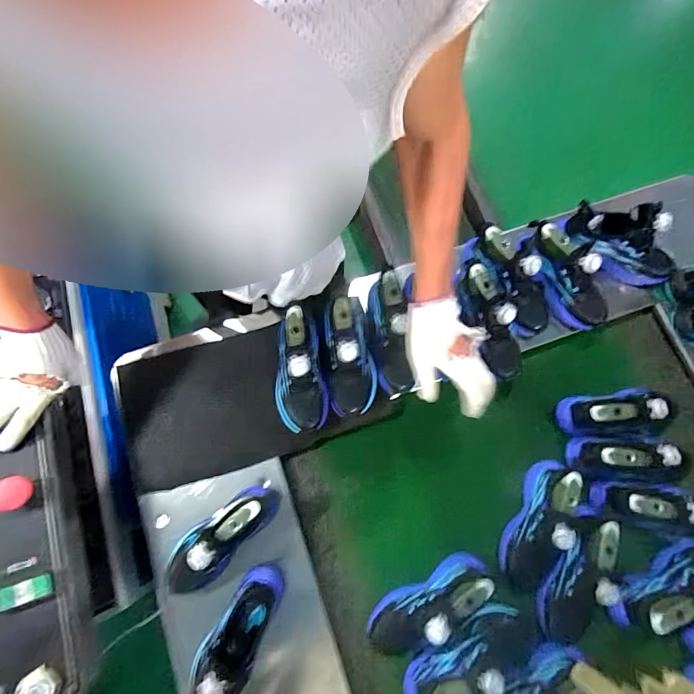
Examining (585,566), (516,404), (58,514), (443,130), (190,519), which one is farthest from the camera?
(516,404)

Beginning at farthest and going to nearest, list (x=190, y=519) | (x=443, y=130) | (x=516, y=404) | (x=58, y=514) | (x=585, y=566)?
(x=516, y=404) → (x=190, y=519) → (x=585, y=566) → (x=58, y=514) → (x=443, y=130)

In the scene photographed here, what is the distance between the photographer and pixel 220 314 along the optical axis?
1.25 metres

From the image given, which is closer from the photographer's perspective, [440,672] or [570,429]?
[440,672]

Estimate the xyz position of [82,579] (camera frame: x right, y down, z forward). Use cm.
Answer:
(-36.2, 32.0, 53.5)

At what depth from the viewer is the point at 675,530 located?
0.60 m

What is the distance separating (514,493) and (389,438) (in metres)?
0.24

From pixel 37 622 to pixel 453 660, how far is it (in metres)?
0.57

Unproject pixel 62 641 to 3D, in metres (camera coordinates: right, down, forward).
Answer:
(-0.360, 0.373, 0.491)

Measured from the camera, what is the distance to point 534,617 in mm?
633

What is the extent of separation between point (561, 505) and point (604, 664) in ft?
0.81

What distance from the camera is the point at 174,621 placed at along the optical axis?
605mm

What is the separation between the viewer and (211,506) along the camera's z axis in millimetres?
675

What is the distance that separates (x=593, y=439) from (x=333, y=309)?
48.4cm

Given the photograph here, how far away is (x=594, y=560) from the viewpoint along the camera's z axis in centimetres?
59.1

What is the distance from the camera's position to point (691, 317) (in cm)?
71.1

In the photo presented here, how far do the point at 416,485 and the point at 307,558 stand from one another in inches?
8.89

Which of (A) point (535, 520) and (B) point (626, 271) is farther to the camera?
(B) point (626, 271)

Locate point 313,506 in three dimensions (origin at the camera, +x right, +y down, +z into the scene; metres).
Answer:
(-0.058, 0.278, 0.679)

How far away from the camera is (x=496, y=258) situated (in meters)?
0.69

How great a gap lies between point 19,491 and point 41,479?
28 mm

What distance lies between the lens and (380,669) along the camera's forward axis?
617mm
